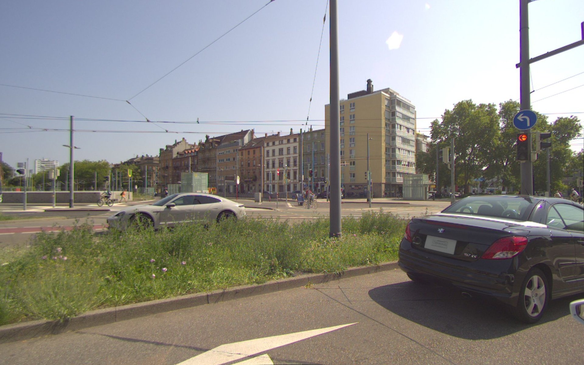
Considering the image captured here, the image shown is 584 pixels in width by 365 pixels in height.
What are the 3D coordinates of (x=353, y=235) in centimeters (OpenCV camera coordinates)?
(136, 113, 686)

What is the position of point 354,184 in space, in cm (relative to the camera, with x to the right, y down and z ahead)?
(1427, -14, 7074)

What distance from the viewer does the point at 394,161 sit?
69.1 metres

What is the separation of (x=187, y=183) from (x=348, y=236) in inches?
1727

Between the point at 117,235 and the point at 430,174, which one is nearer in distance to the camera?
the point at 117,235

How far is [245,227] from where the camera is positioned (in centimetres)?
744

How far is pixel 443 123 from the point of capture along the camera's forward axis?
218 ft

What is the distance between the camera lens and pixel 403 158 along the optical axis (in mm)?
72329

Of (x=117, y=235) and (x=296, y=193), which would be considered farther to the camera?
(x=296, y=193)

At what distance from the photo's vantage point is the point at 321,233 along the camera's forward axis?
794 cm

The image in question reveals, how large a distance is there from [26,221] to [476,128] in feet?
208

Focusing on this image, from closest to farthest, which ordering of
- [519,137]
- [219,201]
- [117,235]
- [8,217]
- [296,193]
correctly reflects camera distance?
1. [117,235]
2. [219,201]
3. [8,217]
4. [296,193]
5. [519,137]

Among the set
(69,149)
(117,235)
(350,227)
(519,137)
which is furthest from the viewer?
(519,137)

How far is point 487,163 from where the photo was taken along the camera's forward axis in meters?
67.6

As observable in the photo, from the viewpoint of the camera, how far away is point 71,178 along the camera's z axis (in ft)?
79.4

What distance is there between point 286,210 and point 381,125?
52.7m

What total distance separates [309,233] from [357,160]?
64590 mm

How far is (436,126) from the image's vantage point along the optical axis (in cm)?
6904

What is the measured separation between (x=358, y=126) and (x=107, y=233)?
68.6m

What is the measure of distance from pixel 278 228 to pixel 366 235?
208 centimetres

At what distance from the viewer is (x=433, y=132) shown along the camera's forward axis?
220 feet

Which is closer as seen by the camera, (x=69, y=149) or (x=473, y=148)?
(x=69, y=149)

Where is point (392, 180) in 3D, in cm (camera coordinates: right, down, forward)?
(2262, -97, 6924)
